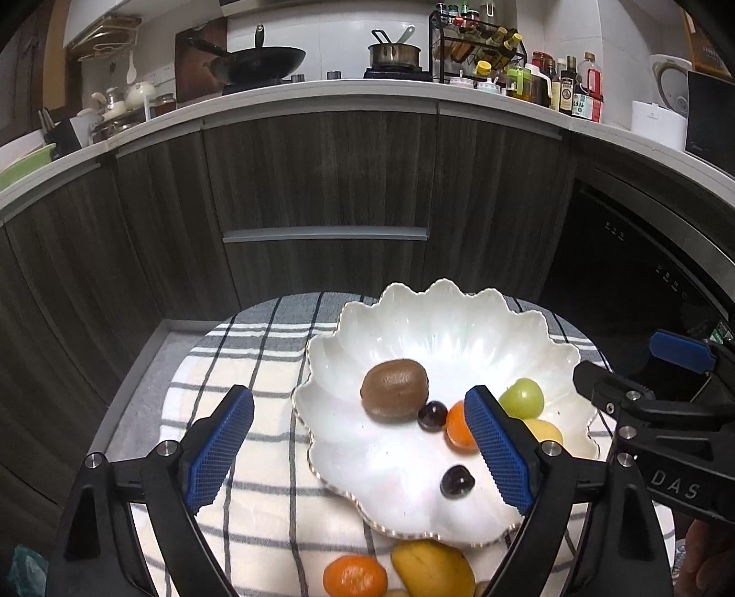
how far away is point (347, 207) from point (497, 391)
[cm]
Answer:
~58.6 centimetres
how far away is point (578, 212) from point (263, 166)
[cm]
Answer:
~82.4 centimetres
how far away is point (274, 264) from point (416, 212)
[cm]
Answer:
~42.8 centimetres
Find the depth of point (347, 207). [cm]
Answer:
The depth is 73.2 centimetres.
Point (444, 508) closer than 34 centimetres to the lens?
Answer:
Yep
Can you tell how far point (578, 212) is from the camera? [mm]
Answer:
Somewhere near 604 millimetres.
